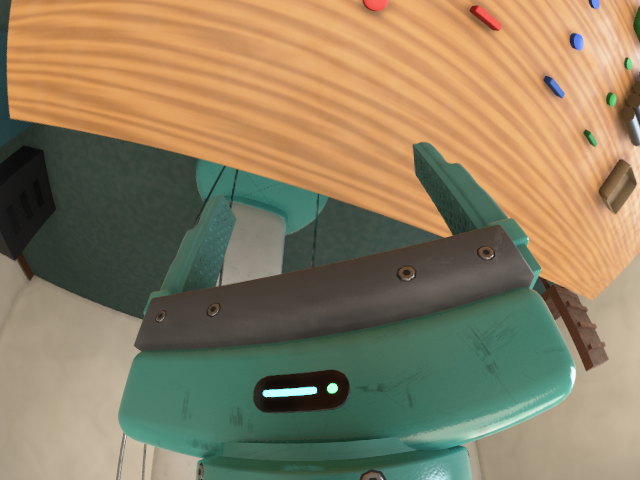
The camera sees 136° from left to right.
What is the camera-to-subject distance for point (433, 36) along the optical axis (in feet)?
0.633

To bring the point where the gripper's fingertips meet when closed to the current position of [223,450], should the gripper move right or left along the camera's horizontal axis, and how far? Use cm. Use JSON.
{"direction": "left", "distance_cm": 1.7}

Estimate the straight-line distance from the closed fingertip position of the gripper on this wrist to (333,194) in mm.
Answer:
173

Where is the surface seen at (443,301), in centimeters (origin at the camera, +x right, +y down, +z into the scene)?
(2.6, 1.3, 5.1)

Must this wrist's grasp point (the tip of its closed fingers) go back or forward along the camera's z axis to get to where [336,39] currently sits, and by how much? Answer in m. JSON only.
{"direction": "forward", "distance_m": 0.051}

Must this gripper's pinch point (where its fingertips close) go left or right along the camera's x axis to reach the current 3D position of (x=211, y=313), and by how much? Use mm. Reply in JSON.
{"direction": "left", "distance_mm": 28}

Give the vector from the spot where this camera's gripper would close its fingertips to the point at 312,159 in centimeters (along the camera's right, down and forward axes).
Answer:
(-0.7, -5.6, 13.8)

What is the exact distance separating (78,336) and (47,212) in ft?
3.965

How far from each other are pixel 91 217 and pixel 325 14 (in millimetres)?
1766

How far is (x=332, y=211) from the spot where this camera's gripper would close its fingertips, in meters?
1.160

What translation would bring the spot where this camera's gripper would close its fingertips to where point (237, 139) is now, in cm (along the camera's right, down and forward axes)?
(-8.7, -7.5, 11.7)

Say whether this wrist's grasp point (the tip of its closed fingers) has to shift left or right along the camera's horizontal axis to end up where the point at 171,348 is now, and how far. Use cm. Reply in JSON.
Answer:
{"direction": "left", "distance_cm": 4.0}

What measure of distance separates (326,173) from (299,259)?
124.3cm

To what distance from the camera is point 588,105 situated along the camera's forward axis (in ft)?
0.689

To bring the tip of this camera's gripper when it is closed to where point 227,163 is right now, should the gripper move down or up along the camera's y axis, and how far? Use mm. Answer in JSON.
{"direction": "up", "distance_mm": 54}

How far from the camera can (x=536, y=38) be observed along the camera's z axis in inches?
6.75

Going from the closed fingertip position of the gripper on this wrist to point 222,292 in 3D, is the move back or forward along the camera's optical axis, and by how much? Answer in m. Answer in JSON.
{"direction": "back", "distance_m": 0.078}

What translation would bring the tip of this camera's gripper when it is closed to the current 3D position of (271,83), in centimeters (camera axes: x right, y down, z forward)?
(-4.6, -11.9, 7.9)

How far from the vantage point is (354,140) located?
27.3 centimetres

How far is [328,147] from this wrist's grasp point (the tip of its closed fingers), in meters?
0.146
